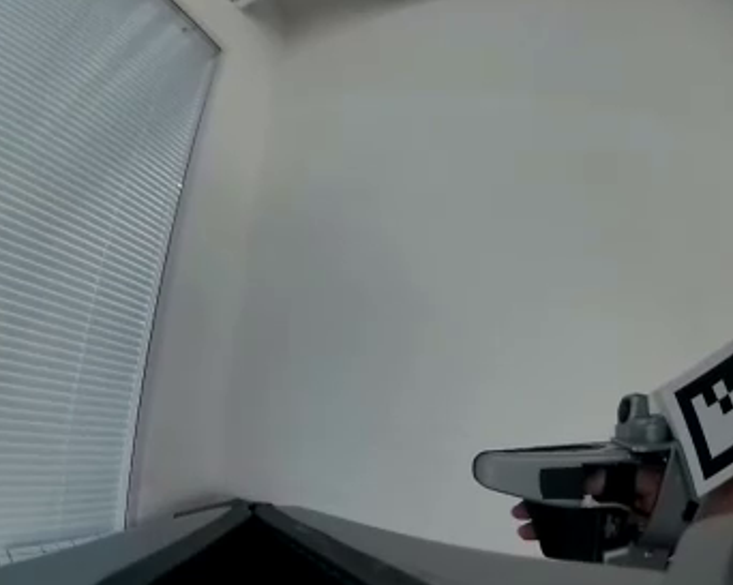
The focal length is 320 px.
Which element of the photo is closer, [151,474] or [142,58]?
[151,474]

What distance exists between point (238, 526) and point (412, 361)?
2.329 feet

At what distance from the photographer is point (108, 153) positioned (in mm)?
595

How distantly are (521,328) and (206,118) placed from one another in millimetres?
1070

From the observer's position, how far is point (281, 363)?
2.794 ft

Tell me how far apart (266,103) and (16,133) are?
3.441 feet

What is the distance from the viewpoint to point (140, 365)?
0.613 m

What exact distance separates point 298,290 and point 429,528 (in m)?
0.686

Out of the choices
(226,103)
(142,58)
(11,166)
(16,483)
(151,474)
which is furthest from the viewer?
(226,103)

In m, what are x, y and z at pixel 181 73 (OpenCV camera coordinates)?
(-0.525, -0.744, 0.861)

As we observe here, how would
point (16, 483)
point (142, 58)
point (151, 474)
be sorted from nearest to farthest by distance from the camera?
point (16, 483)
point (151, 474)
point (142, 58)

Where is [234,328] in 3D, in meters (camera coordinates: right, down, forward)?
(-0.390, 0.104, 0.915)

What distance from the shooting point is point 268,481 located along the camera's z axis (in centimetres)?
72.8

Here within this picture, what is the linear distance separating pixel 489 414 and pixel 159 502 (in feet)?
2.599

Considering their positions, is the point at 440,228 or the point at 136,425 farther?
the point at 440,228

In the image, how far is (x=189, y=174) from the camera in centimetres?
83.9

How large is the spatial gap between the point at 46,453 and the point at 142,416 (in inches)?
9.32

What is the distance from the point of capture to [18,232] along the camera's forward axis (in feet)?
1.248

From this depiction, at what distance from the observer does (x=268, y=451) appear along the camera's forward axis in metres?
0.762

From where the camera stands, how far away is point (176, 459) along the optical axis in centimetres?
63.3

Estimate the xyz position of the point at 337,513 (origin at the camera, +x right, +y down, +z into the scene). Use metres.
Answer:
(-0.036, 0.510, 0.659)

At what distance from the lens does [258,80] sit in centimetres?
125.5

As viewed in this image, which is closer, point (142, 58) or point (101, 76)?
point (101, 76)
